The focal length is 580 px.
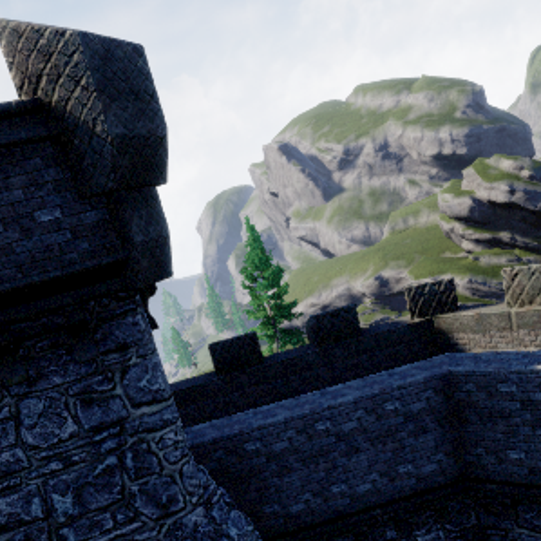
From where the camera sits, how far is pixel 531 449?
437 inches

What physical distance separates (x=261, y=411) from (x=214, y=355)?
151 inches

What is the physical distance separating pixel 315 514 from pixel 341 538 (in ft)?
4.17

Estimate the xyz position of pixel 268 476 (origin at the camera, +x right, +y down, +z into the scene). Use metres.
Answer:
(-0.04, 4.34, 11.58)

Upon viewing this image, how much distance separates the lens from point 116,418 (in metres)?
8.79

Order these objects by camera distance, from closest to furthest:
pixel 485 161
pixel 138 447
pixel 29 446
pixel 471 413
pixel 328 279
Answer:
pixel 29 446 → pixel 138 447 → pixel 471 413 → pixel 485 161 → pixel 328 279

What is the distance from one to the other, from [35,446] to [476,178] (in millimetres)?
65520

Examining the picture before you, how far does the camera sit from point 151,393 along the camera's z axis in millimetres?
8994

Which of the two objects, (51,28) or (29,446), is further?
(29,446)

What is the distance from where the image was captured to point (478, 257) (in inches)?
2568

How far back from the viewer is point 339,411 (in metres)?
11.6

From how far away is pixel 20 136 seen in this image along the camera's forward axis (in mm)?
7843

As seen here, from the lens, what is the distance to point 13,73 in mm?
8133

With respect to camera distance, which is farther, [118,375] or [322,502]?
[322,502]

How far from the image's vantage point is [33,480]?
27.4 feet

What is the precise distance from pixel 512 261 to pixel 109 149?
63.4 m

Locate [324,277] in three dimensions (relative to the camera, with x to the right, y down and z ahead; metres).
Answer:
(7.58, 1.46, 81.03)

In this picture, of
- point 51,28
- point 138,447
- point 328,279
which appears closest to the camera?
point 51,28

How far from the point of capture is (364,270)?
77.2 m

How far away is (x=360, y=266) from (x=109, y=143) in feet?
235

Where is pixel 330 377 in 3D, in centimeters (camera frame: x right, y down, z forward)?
(168, 303, 1589)

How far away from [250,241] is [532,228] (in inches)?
1425

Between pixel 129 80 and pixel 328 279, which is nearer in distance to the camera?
pixel 129 80
